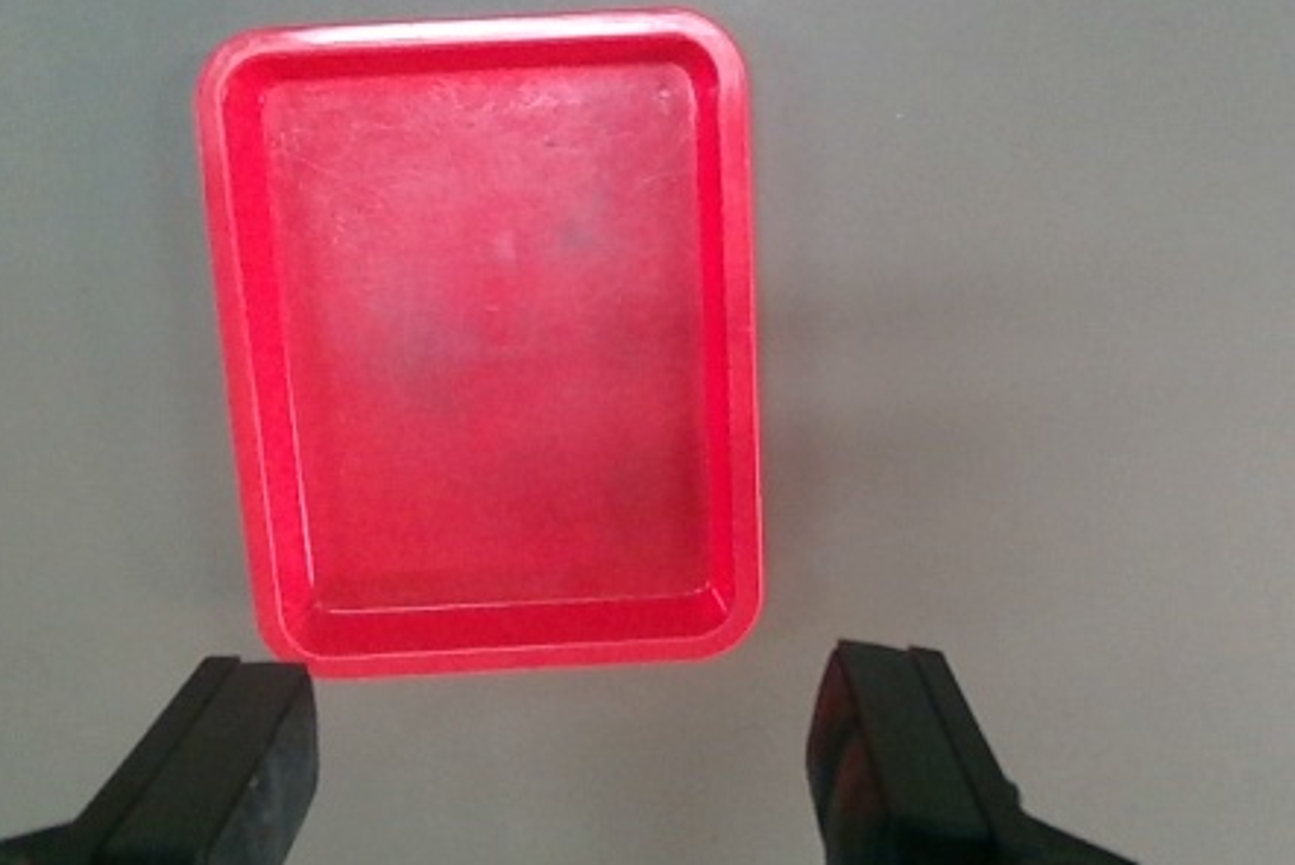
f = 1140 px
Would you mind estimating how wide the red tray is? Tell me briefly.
Close to 26.4 cm.
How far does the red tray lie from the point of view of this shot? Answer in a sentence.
The red tray sits about 58.1 cm away.
